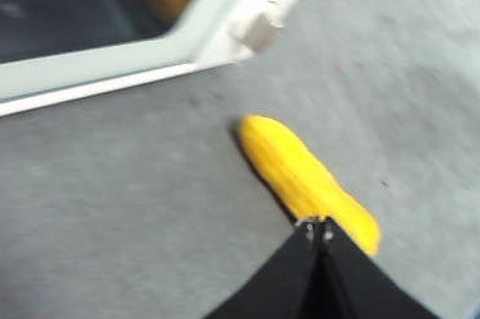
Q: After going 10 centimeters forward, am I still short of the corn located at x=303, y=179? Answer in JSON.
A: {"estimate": true}
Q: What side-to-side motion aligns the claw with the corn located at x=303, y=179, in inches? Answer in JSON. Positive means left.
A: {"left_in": 0.5}
